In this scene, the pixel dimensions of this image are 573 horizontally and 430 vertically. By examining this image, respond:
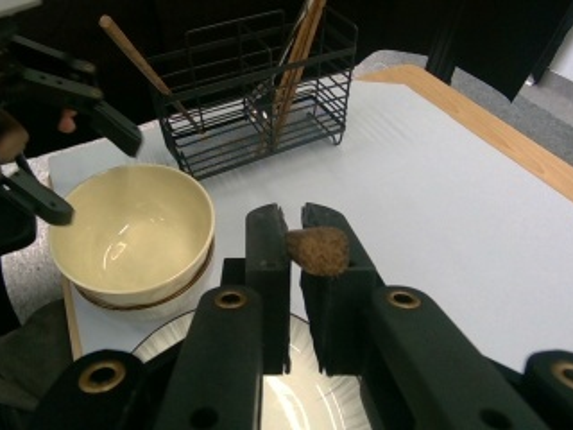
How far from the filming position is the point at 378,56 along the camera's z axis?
6.273 ft

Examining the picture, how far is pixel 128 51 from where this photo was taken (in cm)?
25.4

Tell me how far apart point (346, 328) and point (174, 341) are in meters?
0.24

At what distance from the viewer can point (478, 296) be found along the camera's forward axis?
1.176ft

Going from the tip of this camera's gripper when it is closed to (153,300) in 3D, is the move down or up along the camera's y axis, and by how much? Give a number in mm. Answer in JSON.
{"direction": "down", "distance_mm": 54}

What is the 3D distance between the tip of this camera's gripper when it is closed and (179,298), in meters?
0.19

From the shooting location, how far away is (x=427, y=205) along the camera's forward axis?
16.94 inches

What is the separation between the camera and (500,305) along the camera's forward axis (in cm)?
35.3

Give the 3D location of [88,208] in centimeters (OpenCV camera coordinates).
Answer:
(-16.3, -0.5, 30.8)

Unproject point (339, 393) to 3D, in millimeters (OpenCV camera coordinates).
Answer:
(36, 124, 273)

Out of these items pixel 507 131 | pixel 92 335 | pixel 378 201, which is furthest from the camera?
pixel 507 131

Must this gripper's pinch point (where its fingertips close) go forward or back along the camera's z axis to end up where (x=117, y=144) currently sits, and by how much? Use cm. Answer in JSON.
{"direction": "forward", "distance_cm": 16.2}

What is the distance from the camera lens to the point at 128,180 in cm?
32.1

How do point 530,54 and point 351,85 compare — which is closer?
point 351,85

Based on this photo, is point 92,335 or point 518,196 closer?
point 92,335

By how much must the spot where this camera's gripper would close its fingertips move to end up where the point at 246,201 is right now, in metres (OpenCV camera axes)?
(-0.045, -0.021, 0.316)

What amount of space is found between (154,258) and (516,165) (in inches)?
16.58

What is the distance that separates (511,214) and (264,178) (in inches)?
10.49

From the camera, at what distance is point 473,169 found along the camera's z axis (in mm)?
471

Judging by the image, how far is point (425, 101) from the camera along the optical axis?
1.851ft

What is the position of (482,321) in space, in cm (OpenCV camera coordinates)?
(16.5, 9.0, 34.2)

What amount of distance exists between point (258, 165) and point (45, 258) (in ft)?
3.38

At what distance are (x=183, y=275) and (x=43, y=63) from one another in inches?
6.81

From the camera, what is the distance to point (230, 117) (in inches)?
20.48

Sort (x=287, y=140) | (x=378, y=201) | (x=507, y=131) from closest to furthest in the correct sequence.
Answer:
1. (x=378, y=201)
2. (x=287, y=140)
3. (x=507, y=131)

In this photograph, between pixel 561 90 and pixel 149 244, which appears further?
pixel 561 90

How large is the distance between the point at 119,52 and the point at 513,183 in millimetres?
1035
